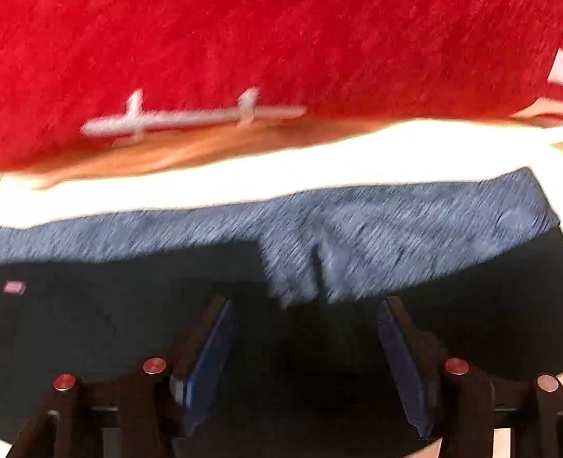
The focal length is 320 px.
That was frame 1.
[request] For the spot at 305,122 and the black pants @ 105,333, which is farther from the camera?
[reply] the spot at 305,122
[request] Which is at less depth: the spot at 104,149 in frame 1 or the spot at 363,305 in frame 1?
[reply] the spot at 363,305 in frame 1
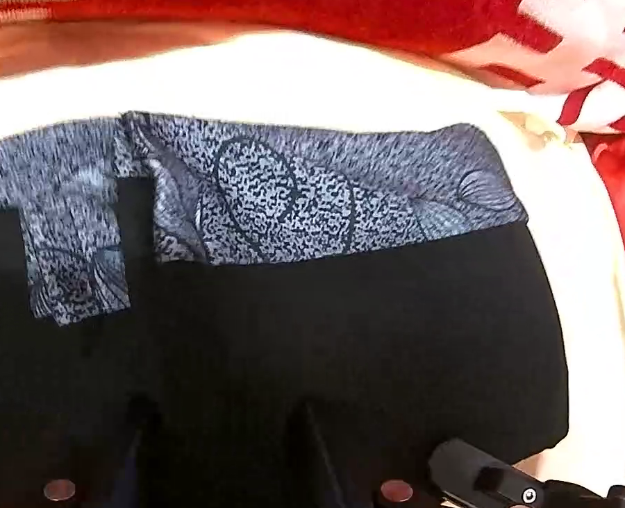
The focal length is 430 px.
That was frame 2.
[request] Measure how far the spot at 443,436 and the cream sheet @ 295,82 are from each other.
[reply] 15.9 centimeters
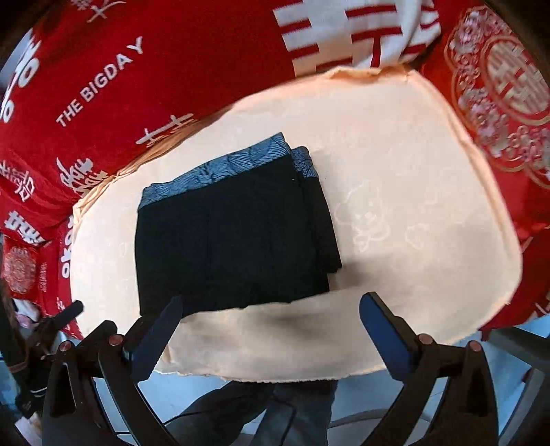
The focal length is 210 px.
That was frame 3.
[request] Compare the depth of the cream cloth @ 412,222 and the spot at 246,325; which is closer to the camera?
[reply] the cream cloth @ 412,222
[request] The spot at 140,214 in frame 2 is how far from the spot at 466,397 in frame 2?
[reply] 13.8 centimeters
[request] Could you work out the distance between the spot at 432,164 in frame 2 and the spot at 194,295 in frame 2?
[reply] 12.0 centimeters
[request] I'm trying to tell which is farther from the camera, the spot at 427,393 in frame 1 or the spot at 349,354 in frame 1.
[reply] the spot at 349,354 in frame 1
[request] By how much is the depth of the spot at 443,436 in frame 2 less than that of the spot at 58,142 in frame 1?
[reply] 5.4 centimeters
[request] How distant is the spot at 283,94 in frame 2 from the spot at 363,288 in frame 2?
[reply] 9.1 centimeters
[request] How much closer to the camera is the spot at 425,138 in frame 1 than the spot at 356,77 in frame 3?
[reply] 8.9 centimeters
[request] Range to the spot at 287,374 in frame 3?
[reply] 27.4 centimeters
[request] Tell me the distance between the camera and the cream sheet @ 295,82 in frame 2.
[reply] 18.2 centimeters
